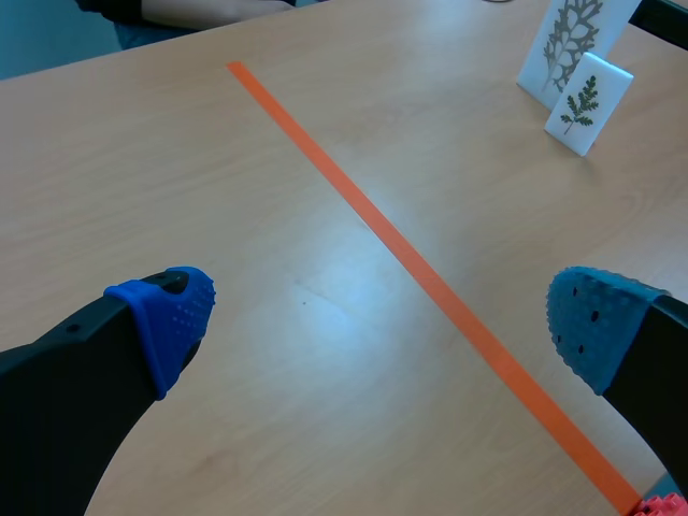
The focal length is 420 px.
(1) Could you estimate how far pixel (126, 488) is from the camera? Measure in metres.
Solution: Pixel (126, 488) sits about 0.260 m away.
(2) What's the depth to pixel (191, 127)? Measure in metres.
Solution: Looks like 0.458 m.
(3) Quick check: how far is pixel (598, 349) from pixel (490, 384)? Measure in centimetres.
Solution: roughly 23.3 cm
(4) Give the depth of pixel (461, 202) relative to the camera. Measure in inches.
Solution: Estimated at 16.3 in.
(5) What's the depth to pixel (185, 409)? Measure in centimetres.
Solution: 28.9 cm, roughly.
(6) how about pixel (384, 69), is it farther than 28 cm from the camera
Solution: yep
